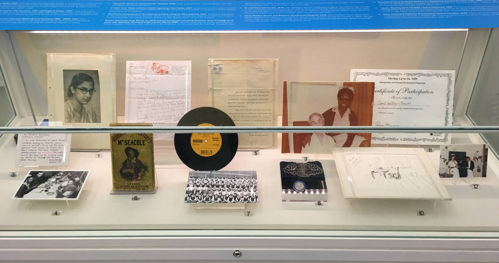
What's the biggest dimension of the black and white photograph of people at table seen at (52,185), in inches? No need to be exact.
8
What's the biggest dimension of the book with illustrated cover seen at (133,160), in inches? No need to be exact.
7
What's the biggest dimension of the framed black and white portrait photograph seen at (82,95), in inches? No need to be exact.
11
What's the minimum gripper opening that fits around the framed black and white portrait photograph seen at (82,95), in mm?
191
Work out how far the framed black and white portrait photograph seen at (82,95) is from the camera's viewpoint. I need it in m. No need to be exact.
1.11
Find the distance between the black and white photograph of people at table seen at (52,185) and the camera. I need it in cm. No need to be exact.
109
